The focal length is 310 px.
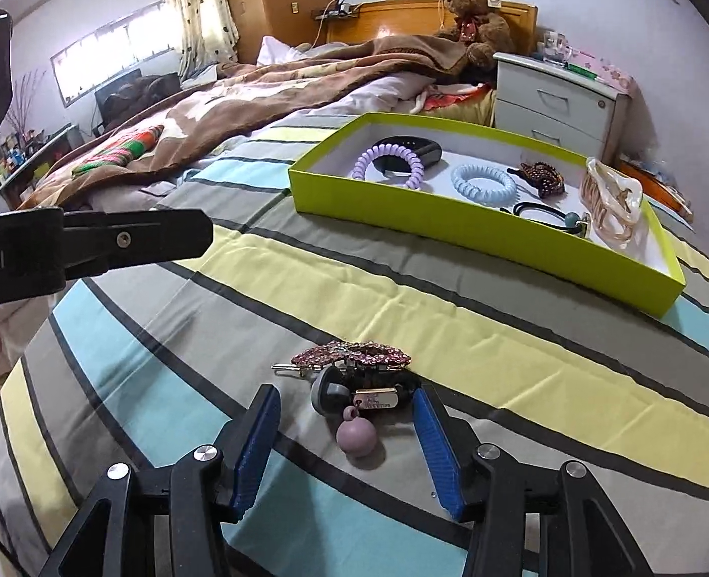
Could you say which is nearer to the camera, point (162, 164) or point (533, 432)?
point (533, 432)

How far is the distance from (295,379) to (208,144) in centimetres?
56.3

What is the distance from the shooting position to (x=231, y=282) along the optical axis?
17.7 cm

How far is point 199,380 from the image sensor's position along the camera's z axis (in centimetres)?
13.4

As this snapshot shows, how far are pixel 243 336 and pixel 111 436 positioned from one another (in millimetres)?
95

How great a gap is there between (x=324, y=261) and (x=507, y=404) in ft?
0.408

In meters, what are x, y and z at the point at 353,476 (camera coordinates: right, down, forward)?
(0.000, 0.071, 0.102)

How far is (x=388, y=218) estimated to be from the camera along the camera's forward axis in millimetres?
188

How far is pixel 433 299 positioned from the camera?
0.513 feet

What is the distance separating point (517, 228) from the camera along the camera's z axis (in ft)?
0.494

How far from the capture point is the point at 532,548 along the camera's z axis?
0.234 ft

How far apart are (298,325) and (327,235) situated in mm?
70

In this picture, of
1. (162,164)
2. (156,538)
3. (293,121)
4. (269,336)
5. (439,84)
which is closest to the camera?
(156,538)

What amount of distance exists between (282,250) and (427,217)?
91 millimetres

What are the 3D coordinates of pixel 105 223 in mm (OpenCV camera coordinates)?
(-72, -21, 68)

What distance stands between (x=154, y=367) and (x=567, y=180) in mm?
356

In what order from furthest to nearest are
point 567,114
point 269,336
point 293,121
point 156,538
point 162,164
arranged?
point 567,114
point 162,164
point 293,121
point 269,336
point 156,538

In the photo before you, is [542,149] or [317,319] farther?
[542,149]

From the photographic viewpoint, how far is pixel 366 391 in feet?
0.359

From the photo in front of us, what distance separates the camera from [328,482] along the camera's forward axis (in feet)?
0.330

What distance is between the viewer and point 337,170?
0.828ft

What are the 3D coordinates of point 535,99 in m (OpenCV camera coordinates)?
(0.543, -0.582, 0.691)

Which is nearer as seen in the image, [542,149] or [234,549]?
[234,549]
